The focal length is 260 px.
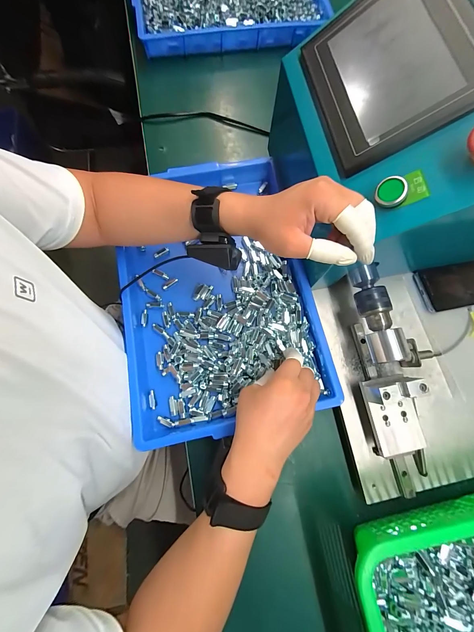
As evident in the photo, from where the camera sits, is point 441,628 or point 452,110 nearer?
point 452,110

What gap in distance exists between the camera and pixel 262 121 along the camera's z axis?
562 millimetres

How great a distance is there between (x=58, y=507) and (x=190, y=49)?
82.0cm

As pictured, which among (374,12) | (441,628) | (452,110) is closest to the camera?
(452,110)

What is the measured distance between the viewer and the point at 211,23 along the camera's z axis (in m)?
0.54

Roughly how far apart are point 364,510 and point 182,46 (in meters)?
0.93

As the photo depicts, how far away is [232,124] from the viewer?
1.702 feet

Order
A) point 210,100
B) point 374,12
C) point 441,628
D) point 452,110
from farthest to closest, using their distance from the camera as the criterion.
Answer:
point 210,100 → point 441,628 → point 374,12 → point 452,110

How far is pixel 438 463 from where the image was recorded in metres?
0.38

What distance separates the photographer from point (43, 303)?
249 mm

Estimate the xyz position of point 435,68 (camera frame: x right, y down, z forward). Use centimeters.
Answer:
(19.1, -23.9, 23.9)

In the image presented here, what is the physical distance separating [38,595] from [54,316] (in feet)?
0.70

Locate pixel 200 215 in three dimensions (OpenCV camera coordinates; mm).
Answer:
(-42, -116, 298)

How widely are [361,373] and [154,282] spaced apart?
14.09 inches

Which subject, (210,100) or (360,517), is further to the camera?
(210,100)

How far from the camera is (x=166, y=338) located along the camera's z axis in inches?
16.51

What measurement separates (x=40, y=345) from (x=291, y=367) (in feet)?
0.85

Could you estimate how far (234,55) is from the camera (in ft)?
1.86

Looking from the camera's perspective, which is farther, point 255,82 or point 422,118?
point 255,82

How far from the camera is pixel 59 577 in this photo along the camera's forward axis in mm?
233

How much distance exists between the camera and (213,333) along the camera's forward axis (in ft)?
1.39

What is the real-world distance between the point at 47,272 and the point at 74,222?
70 mm

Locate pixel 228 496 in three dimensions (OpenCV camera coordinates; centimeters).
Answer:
(-0.9, 18.4, 27.9)
